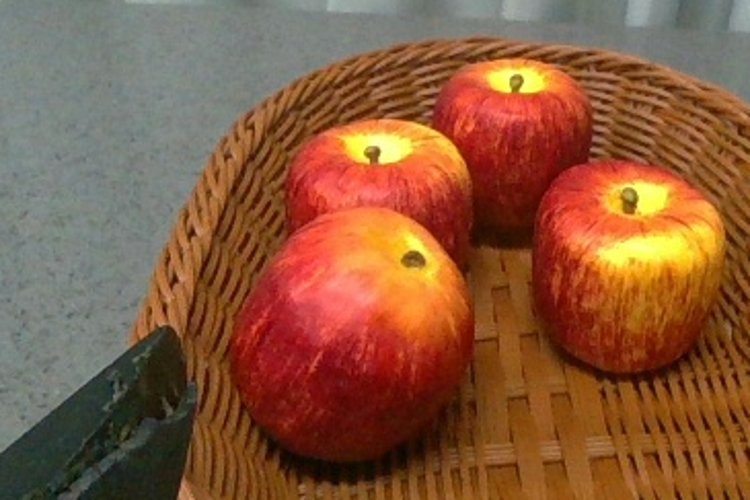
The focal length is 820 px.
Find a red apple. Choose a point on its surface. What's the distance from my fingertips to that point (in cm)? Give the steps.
Where the fingertips would meet: pixel (513, 339), depth ≈ 10.2 cm
Red apple: pixel (397, 165), depth ≈ 29.5 cm
Ahead = object depth - fingertip depth = 29.5 - 10.2 = 19.3 cm
Right of the fingertips ≈ -2.5 cm
Down from the fingertips ≈ -2.2 cm
Distance = √(ahead² + right² + down²) = √(19.3² + (-2.5)² + (-2.2)²) = 19.6 cm
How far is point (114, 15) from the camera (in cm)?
64.1
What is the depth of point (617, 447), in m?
0.27
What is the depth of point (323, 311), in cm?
22.3
